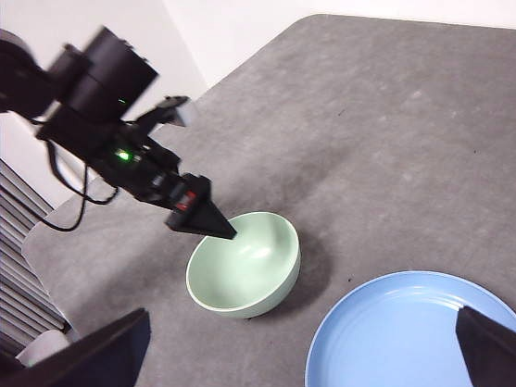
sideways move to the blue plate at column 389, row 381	0.08 m to the right.
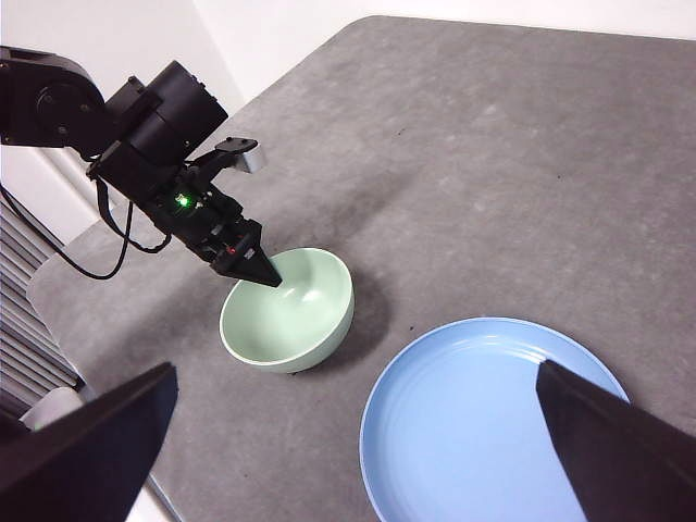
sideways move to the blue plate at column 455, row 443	0.08 m to the right.
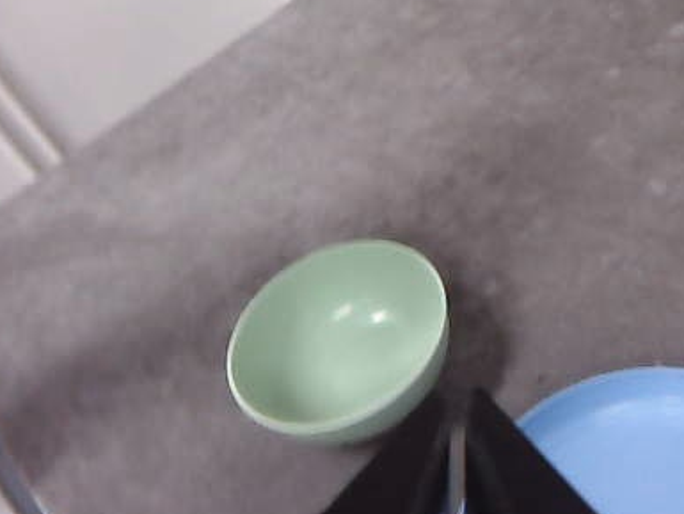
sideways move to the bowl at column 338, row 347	0.08 m to the left.
